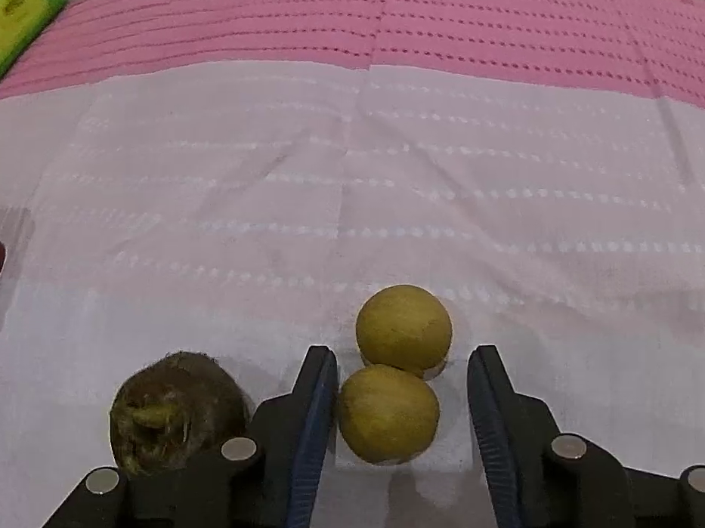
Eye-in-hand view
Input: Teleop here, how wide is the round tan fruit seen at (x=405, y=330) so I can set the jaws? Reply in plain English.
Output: Roughly 1 inch.
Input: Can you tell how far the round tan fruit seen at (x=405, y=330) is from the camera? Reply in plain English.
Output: Its depth is about 5 inches.
